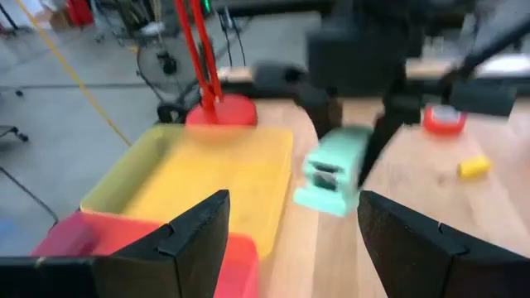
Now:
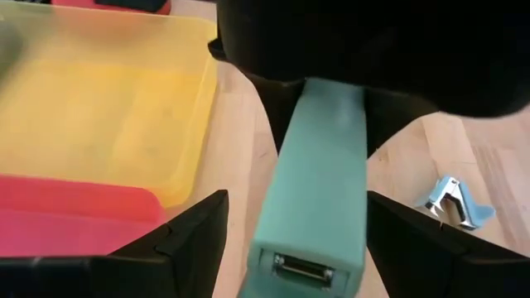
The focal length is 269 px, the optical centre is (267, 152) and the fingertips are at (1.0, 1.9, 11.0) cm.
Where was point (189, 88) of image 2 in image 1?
[270, 175]
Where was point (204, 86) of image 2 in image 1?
[282, 173]
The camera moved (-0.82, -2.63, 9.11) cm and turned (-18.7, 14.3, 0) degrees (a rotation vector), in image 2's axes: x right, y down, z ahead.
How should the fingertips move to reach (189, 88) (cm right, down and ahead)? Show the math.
In image 1: (270, 175)
Lens distortion: small, but the point shifts too little to triangulate reliably
Estimated depth ≈ 31.4 cm
Right of the camera = (x − centre x) × depth ÷ focal length = (189 − 267) × 31.4 ÷ 269 = -9.1 cm
Down from the camera = (y − centre y) × depth ÷ focal length = (88 − 152) × 31.4 ÷ 269 = -7.5 cm
From the fingertips = (right, down, depth) − fingertips = (-9.1, -7.5, 31.4) − (1.0, 1.9, 11.0) = (-10.1, -9.4, 20.4) cm
If I closed now, would that point be between the fingertips? no
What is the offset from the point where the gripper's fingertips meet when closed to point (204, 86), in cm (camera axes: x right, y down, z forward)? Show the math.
In image 1: (282, 173)
Lens distortion: small
With the camera's turn undone = (282, 173) rotated by (18.7, -14.3, 0) degrees = (213, 83)
Disparity in x = 213 − 204 = 9 px, too small to triangulate
Estimated depth ≈ 24.4 cm
Right of the camera = (x − centre x) × depth ÷ focal length = (204 − 267) × 24.4 ÷ 269 = -5.7 cm
Down from the camera = (y − centre y) × depth ÷ focal length = (86 − 152) × 24.4 ÷ 269 = -6.0 cm
From the fingertips = (right, down, depth) − fingertips = (-5.7, -6.0, 24.4) − (1.0, 1.9, 11.0) = (-6.7, -7.9, 13.4) cm
If I closed now, would that point be between the fingertips? no
